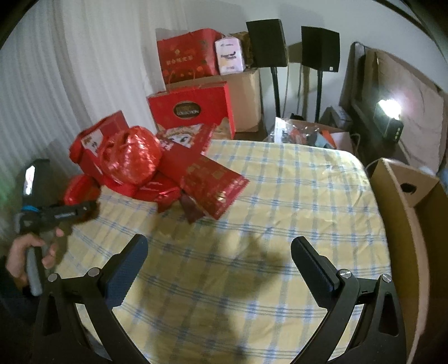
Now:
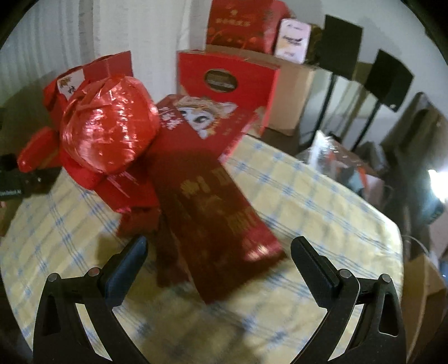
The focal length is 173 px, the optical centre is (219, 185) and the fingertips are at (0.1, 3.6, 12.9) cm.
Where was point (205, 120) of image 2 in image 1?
[186, 138]
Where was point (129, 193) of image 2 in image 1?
[158, 188]
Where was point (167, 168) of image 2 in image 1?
[175, 168]
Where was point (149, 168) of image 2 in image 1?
[164, 173]
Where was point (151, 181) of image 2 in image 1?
[168, 178]
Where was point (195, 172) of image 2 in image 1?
[190, 163]
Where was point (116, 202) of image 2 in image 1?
[151, 196]
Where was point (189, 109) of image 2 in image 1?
[174, 136]
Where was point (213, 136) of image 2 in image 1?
[194, 145]
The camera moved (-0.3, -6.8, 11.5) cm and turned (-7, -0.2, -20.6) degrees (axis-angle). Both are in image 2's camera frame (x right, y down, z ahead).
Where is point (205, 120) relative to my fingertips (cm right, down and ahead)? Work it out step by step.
In image 1: (186, 138)
Lens distortion: small
Corrected for the turn = (186, 138) rotated by (7, 0.2, 20.6) degrees = (208, 106)
Shift in y = 106 - 120 = -14 px
Pixels from centre = 106 - 185 = -79 px
Depth = (focal length * move down - pixels from centre * move ahead) / shift = (173 * (-6.8) - (-79) * 11.5) / (-14) = (-1176.4 - (-908.5)) / (-14) = -267.9 / (-14) = 19.1 cm
Right of the camera ~ -1.6 cm
Down from the camera ~ -7.6 cm
From the fingertips = (right, down, depth) - fingertips = (-1.6, -7.6, 19.1) - (0.1, 3.6, 12.9) = (-1.7, -11.2, 6.2) cm
Between the fingers? no
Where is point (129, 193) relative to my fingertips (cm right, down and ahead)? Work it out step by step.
In image 1: (158, 188)
Lens distortion: large, but it mostly cancels out here
Corrected for the turn = (158, 188) rotated by (7, 0.2, 20.6) degrees = (165, 145)
Shift in y = 145 - 193 = -48 px
Pixels from centre = 145 - 185 = -40 px
Depth = (focal length * move down - pixels from centre * move ahead) / shift = (173 * (-6.8) - (-40) * 11.5) / (-48) = (-1176.4 - (-460)) / (-48) = -716.4 / (-48) = 14.9 cm
Right of the camera ~ -8.5 cm
Down from the camera ~ 0.7 cm
From the fingertips = (right, down, depth) - fingertips = (-8.5, 0.7, 14.9) - (0.1, 3.6, 12.9) = (-8.6, -2.9, 2.0) cm
Between the fingers? no
